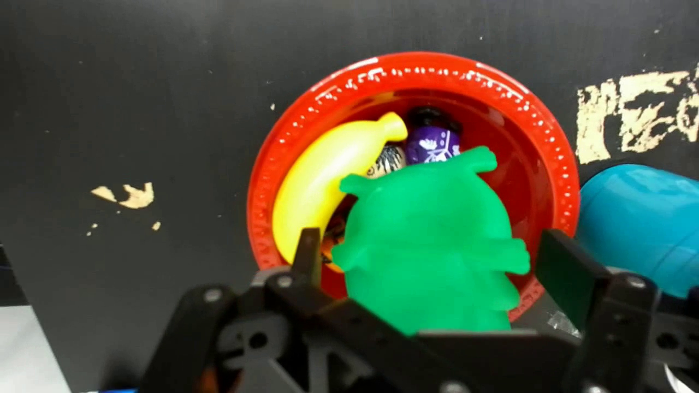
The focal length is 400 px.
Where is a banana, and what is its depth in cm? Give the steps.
Location: (343, 152)
Edge pixels: (273, 237), (375, 121)
Span in the image = √((375 − 273)² + (237 − 121)²) = 154 px
Real span ≈ 7.9 cm
Depth = focal length × real span / span in the image = 400 × 7.9 / 154 = 20.5 cm
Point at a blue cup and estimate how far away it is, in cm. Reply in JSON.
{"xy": [637, 232], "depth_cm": 20.5}
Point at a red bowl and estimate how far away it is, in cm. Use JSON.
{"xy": [401, 81], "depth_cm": 19.3}
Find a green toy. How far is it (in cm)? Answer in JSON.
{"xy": [428, 252], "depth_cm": 15.6}
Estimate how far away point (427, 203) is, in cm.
17.1
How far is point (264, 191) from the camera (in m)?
0.206
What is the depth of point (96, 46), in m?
0.228
